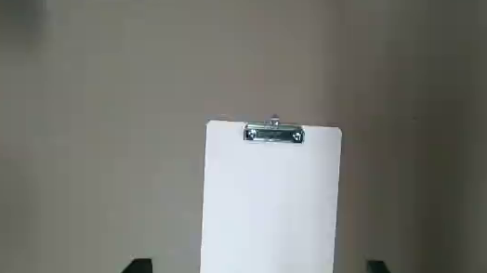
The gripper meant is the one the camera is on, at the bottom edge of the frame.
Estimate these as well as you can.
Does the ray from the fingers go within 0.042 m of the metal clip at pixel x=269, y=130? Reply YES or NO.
YES
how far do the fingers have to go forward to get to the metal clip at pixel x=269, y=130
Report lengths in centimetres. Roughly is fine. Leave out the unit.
45
